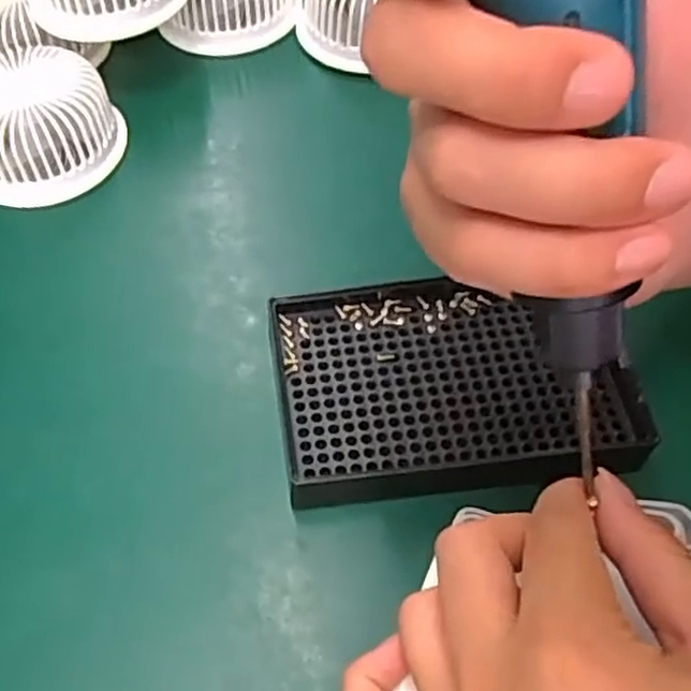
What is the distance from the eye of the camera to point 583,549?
0.187m

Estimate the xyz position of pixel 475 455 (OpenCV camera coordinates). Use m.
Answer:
(0.049, 0.043, 0.287)

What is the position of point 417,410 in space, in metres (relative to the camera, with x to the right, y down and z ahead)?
(0.028, 0.027, 0.298)

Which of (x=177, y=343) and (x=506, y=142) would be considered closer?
(x=506, y=142)

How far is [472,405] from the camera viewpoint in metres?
0.300

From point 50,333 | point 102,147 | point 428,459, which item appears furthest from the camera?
point 50,333

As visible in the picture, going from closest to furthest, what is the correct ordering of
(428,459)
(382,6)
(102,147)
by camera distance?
1. (382,6)
2. (428,459)
3. (102,147)

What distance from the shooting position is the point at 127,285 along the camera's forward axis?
0.444 metres

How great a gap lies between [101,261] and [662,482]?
1.059 ft

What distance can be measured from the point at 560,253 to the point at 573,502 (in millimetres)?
86

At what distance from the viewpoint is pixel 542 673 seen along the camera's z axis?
159mm

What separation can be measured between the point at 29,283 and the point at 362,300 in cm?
22.2

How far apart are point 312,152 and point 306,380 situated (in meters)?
0.156

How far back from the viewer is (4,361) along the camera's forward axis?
424 millimetres

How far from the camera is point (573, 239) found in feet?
0.539

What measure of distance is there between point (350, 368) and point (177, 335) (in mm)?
186

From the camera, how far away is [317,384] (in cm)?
30.3

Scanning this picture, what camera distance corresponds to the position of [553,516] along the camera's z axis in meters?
0.202

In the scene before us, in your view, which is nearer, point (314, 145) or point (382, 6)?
point (382, 6)

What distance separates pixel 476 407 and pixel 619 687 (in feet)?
0.498

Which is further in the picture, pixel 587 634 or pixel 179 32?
pixel 179 32

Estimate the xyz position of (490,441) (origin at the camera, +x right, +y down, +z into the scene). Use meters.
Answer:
(0.055, 0.038, 0.291)

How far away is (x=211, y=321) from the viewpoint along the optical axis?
46.1 centimetres
